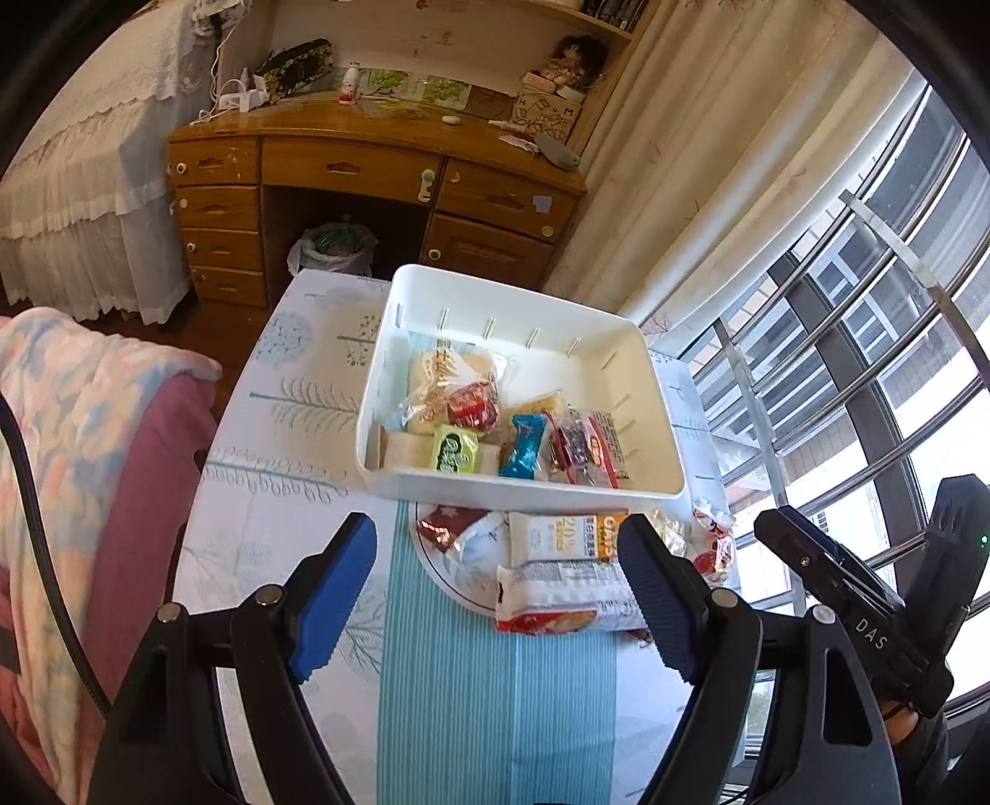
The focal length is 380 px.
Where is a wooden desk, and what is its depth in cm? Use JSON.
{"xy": [372, 180], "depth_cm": 76.6}
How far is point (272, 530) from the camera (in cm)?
29.3
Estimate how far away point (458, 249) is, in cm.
94.6
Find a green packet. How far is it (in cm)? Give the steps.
Location: (456, 451)
Edges: (433, 447), (477, 454)
Apparent size = sqrt((477 - 433)^2 + (454 - 447)^2) = 45 px
Actual size: about 4.0 cm
Distance from the camera = focal length * actual size / apparent size = 380 * 4.0 / 45 = 33.8 cm
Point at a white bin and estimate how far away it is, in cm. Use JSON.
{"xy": [434, 487], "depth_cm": 30.2}
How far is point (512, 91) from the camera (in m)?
0.923
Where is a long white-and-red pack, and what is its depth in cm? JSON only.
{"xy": [560, 598], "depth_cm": 29.1}
